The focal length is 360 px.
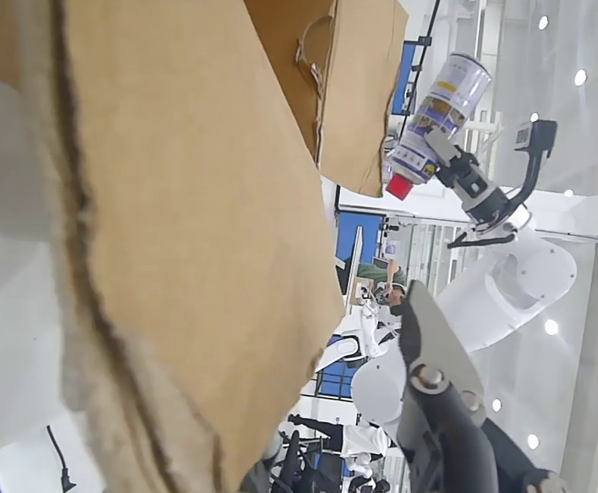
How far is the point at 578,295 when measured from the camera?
491.9 cm

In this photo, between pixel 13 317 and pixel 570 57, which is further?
pixel 570 57

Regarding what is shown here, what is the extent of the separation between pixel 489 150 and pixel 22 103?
695.9 cm

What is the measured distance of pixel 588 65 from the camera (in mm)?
4888

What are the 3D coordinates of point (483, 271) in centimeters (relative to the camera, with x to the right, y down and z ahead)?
(27.0, 3.5, 49.9)

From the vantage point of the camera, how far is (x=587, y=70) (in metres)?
4.886

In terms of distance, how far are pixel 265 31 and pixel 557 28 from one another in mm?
7254

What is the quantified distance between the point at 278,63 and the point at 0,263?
0.265 meters

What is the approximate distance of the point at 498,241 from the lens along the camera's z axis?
0.463m

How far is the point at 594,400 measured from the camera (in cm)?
441.9

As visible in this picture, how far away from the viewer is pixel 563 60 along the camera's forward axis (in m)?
5.286

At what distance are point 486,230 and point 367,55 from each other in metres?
0.272

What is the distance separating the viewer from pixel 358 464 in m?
3.633

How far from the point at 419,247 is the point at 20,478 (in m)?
6.434

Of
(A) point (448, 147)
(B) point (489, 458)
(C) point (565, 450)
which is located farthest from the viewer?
(C) point (565, 450)

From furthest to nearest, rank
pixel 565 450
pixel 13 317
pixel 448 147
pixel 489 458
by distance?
pixel 565 450 → pixel 448 147 → pixel 13 317 → pixel 489 458

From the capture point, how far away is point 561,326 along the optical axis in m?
4.972

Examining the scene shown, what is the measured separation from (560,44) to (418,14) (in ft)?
13.997

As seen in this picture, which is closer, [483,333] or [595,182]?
[483,333]

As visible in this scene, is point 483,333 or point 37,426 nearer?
point 37,426

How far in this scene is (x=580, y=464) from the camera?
4416mm

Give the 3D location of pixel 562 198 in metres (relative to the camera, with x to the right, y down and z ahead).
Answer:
(3.841, -0.728, 4.899)

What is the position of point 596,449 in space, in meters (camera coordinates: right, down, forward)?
(4.226, 2.878, 4.229)
